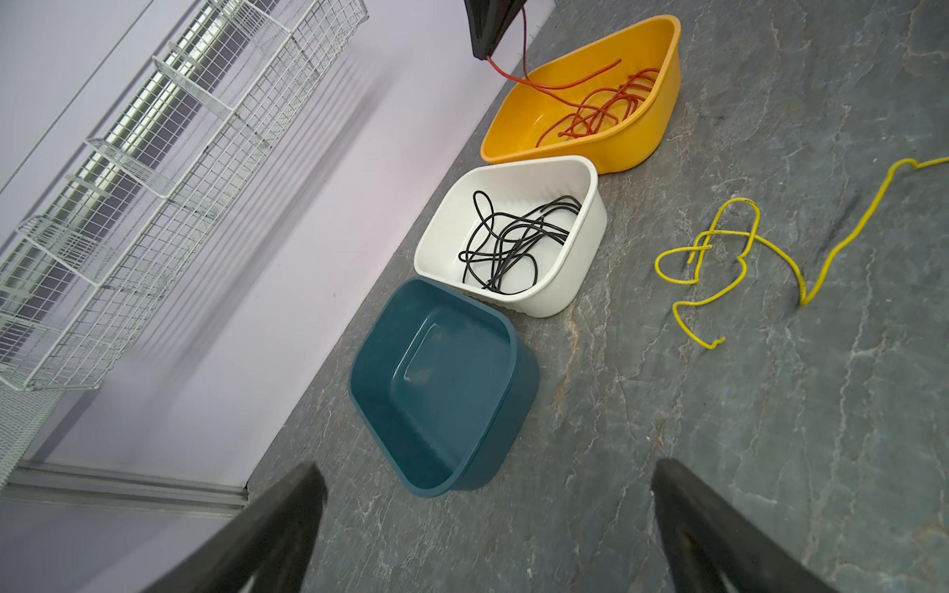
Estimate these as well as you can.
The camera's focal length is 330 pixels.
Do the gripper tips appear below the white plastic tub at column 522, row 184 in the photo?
Yes
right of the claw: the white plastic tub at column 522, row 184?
Yes
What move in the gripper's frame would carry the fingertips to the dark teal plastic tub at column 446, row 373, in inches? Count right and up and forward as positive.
-1.5, -7.1, 10.4
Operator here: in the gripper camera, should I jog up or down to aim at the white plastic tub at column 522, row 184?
up
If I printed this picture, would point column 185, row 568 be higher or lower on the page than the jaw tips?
Lower
